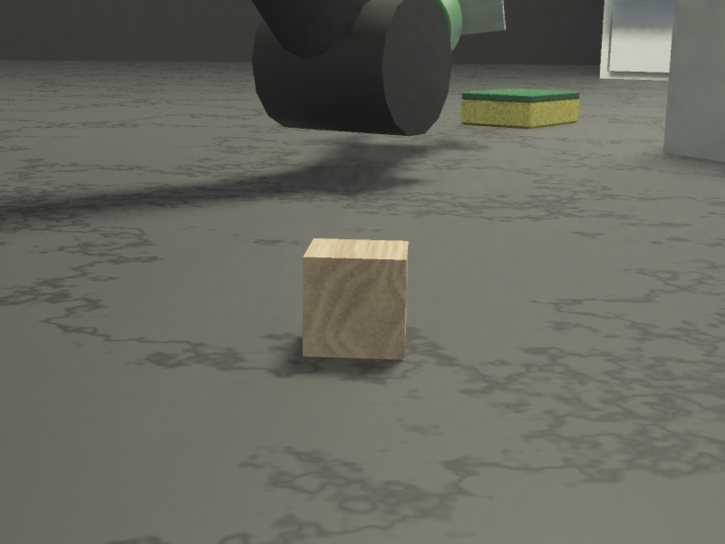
Compare the sponge near 519,108 with the block near 354,298: which one is closer to the camera?
Answer:
The block.
Length of the straight line joining the sponge near 519,108 and the block near 354,298? A rough figure will do.
Answer:
639 mm.
What's the distance from my viewpoint to pixel 266,52? A rough figure will do.
Answer:
507 mm.
Say the depth of pixel 291,281. A rough figure will do.
Answer:
304 mm.
How far off is pixel 348,37 from whoever took this picture? A rough figure will do.
Answer:
485 mm.
